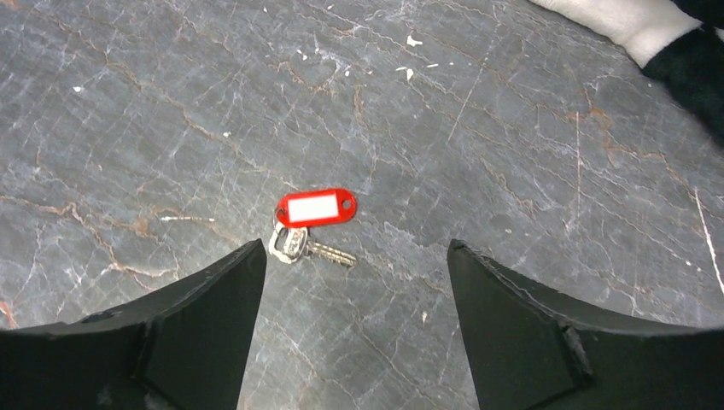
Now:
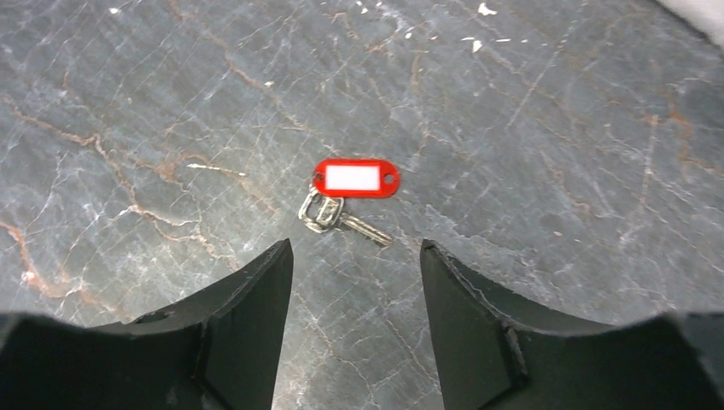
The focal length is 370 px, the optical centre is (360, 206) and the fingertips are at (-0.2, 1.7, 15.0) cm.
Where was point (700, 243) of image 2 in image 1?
[636, 220]
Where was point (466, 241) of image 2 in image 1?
[425, 250]
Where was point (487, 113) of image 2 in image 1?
[428, 131]
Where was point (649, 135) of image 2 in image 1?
[575, 130]
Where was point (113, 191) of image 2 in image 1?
[93, 253]
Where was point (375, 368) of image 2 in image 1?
[358, 382]
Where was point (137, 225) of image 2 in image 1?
[118, 282]
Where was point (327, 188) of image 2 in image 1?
[291, 221]
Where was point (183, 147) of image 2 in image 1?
[154, 203]
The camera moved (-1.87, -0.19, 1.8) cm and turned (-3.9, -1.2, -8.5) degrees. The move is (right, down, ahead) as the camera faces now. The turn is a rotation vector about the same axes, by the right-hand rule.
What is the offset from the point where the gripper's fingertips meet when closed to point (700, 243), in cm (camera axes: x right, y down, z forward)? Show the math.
In image 1: (636, 220)
Lens distortion: small
With the camera's turn undone = (636, 220) rotated by (3.9, 1.2, 8.5) degrees = (644, 237)
Parallax in x = 644 − 700 = -56 px
Pixels from centre = 644 − 360 = 284 px
Depth = (focal length × move right − pixels from centre × move ahead) ÷ parallax = (370 × (-1.87) − 284 × 1.8) ÷ (-56) = (-691.9 − 511.2) ÷ (-56) = -1203.1 ÷ (-56) = 21.5 cm
Right of the camera ≈ 20.0 cm
Down from the camera ≈ 2.2 cm
From the fingertips = (right, down, depth) − fingertips = (20.0, 2.2, 21.5) − (-0.2, 1.7, 15.0) = (20.2, 0.5, 6.5) cm
Between the fingers? no
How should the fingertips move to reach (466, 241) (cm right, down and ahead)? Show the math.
In image 1: (425, 250)
Lens distortion: small
With the camera's turn undone = (425, 250) rotated by (3.9, 1.2, 8.5) degrees = (427, 234)
Parallax in x = 427 − 466 = -39 px
Pixels from centre = 427 − 360 = 67 px
Depth = (focal length × move right − pixels from centre × move ahead) ÷ parallax = (370 × (-1.87) − 67 × 1.8) ÷ (-39) = (-691.9 − 120.6) ÷ (-39) = -812.5 ÷ (-39) = 20.8 cm
Right of the camera = (x − centre x) × depth ÷ focal length = (466 − 360) × 20.8 ÷ 370 = 6.0 cm
Down from the camera = (y − centre y) × depth ÷ focal length = (241 − 206) × 20.8 ÷ 370 = 2.0 cm
From the fingertips = (right, down, depth) − fingertips = (6.0, 2.0, 20.8) − (-0.2, 1.7, 15.0) = (6.2, 0.3, 5.8) cm
Between the fingers? no
